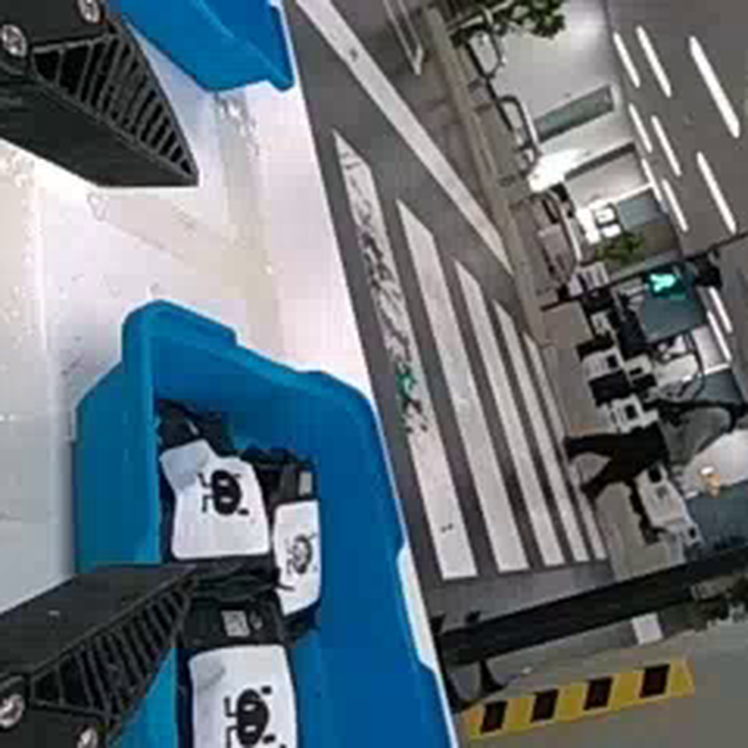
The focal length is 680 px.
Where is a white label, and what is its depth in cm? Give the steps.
Position in the image: (219, 522)
Endpoints: (210, 451), (222, 556)
Span in pixels = √((222 - 210)² + (556 - 451)²) = 106 px
True span ≈ 5.6 cm
Depth = focal length · true span / span in pixels = 680 · 5.6 / 106 = 35.9 cm
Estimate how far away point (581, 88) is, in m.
7.46
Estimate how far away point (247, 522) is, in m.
0.36
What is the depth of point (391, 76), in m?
5.28
